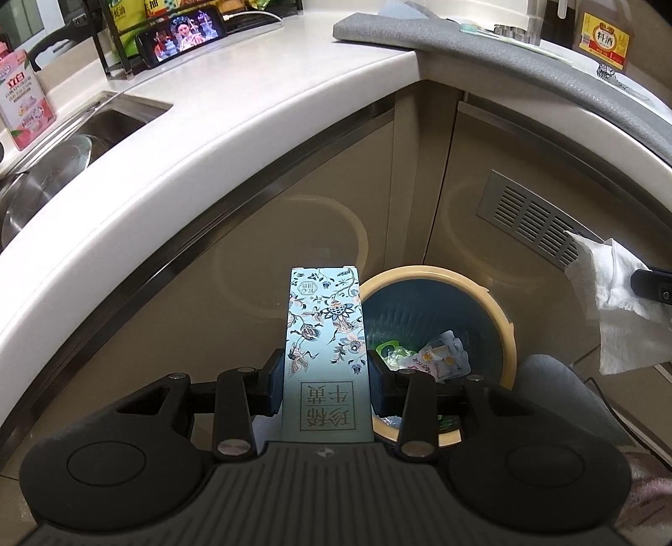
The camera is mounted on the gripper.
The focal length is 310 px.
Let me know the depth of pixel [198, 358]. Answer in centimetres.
27.3 centimetres.
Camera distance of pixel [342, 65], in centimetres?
About 23.7 centimetres.
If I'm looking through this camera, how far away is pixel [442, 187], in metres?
Approximately 0.430 metres.
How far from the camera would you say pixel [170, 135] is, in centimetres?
I'd estimate 19.0 centimetres.
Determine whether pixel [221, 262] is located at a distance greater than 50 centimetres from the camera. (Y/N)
N
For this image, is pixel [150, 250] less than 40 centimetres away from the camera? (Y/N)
Y
